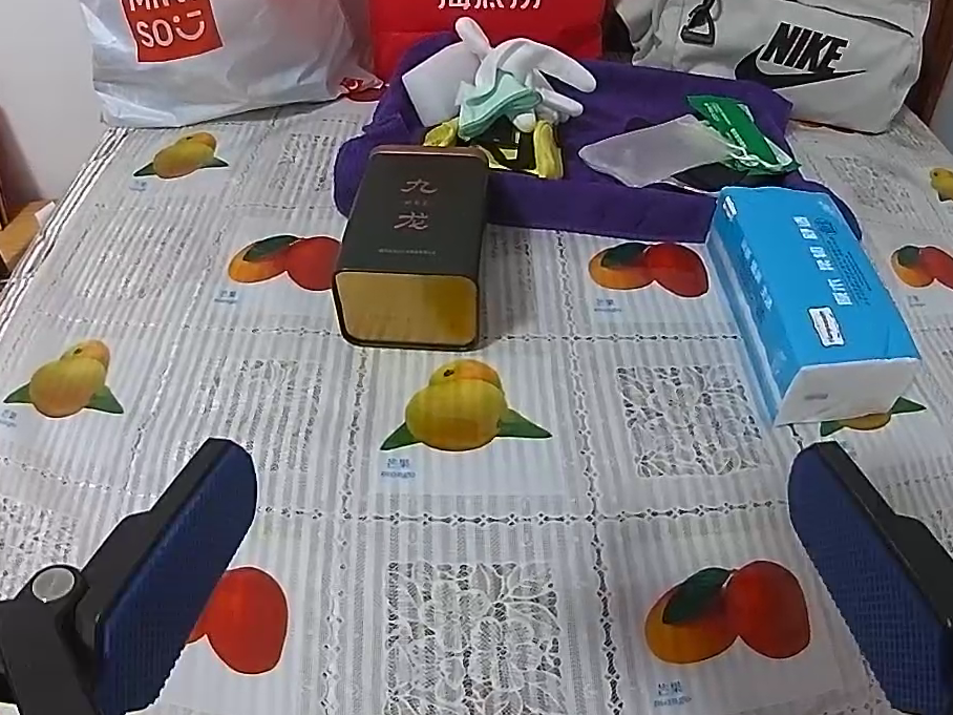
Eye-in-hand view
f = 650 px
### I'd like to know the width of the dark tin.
7.7 centimeters

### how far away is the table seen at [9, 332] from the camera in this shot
34.4 centimeters

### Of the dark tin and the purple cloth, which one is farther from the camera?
The purple cloth

